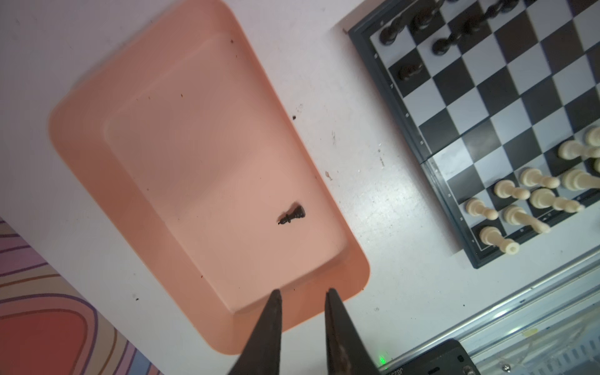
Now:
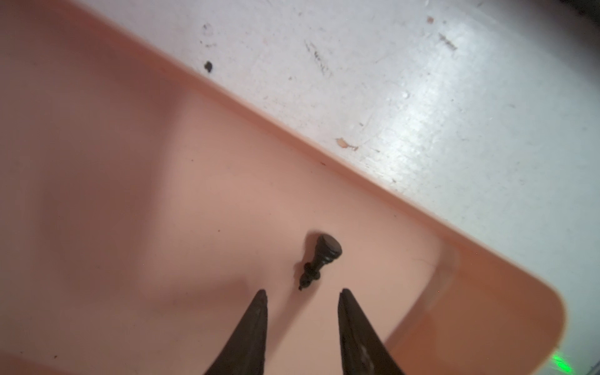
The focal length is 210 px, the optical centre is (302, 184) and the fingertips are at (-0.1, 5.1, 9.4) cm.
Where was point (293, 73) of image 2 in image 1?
[322, 138]
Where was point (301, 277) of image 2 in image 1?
[281, 218]
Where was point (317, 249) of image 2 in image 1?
[295, 210]
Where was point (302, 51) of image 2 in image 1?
[330, 133]
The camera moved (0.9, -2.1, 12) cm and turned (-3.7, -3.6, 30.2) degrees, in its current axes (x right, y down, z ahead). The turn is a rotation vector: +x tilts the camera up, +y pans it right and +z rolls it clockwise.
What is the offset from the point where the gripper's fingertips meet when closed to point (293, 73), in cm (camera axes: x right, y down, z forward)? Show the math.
Same point in image 1: (322, 138)
Lens distortion: small
Without the rotation = (322, 138) rotated by (3.7, 3.6, -30.2) degrees = (305, 117)
Shift in y = 117 − 73 = 44 px
Pixels from centre = 117 − 184 = -67 px
Depth = (focal length × move down − pixels from centre × move ahead) / shift = (210 × (-2.1) − (-67) × 12) / 44 = (-441 − (-804)) / 44 = 363 / 44 = 8.2 cm
Right of the camera ≈ -0.3 cm
Down from the camera ≈ -4.1 cm
Offset = (right, down, depth) − fingertips = (-0.3, -4.1, 8.2) − (-0.1, 5.1, 9.4) = (-0.2, -9.2, -1.2) cm
Between the fingers? no
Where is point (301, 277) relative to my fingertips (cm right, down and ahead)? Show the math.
Same point in image 1: (281, 218)
Lens distortion: small
Without the rotation = (281, 218) rotated by (3.7, 3.6, -30.2) degrees = (310, 207)
Shift in y = 207 − 277 = -70 px
Pixels from centre = 207 − 184 = 23 px
Depth = (focal length × move down − pixels from centre × move ahead) / shift = (210 × (-2.1) − 23 × 12) / (-70) = (-441 − 276) / (-70) = -717 / (-70) = 10.2 cm
Right of the camera ≈ -0.1 cm
Down from the camera ≈ 4.2 cm
Offset = (right, down, depth) − fingertips = (-0.1, 4.2, 10.2) − (-0.1, 5.1, 9.4) = (0.0, -0.9, 0.8) cm
Between the fingers? maybe
